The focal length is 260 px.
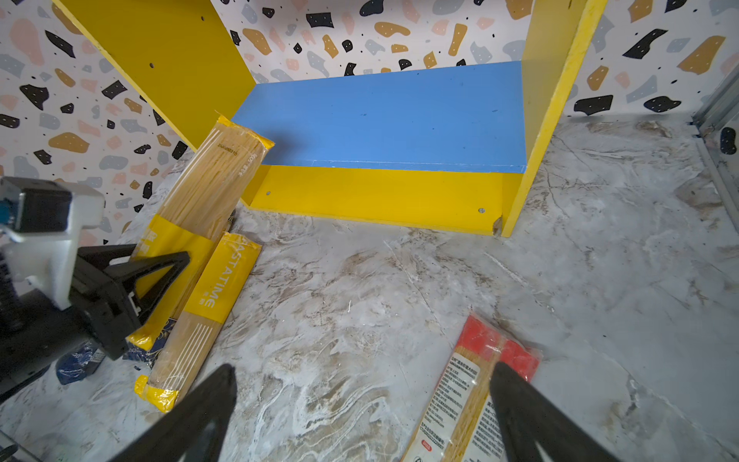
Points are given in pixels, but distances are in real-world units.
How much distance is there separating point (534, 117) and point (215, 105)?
48.8 centimetres

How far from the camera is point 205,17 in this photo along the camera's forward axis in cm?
42.6

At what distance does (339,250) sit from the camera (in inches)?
17.99

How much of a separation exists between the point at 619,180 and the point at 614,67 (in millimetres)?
186

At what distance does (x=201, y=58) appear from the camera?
426 mm

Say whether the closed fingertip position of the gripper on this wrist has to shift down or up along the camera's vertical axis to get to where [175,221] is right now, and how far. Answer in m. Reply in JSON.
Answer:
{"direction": "up", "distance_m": 0.057}

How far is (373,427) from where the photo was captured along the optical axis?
1.038 ft

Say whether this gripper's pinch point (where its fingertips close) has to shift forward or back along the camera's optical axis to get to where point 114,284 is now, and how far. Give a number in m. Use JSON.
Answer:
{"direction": "forward", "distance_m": 0.132}

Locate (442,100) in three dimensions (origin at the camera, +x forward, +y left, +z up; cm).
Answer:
(37.5, -11.4, 17.4)

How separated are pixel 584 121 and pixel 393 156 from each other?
1.324 ft

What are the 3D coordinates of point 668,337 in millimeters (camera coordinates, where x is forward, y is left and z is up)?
(294, -347, -116)

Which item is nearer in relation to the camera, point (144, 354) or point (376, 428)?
point (376, 428)

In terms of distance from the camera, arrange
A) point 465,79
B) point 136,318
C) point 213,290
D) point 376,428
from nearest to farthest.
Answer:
point 136,318, point 376,428, point 465,79, point 213,290

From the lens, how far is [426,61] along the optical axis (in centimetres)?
51.1

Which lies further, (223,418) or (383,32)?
(383,32)

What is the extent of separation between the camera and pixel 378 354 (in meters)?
0.36

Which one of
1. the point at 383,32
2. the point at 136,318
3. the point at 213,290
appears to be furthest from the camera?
the point at 383,32

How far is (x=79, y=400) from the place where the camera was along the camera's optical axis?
0.43m

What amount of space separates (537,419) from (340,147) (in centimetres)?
35.4

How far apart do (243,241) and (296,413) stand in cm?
28.5

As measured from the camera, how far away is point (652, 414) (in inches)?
10.48

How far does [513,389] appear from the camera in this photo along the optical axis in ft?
0.27

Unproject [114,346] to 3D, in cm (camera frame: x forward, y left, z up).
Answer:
(23.0, 22.2, -9.8)

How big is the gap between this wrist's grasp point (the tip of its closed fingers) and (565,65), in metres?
0.26

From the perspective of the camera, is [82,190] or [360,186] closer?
[82,190]

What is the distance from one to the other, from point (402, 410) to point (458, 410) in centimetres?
7.1

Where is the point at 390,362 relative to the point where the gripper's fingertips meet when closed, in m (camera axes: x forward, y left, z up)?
(0.254, -0.036, -0.118)
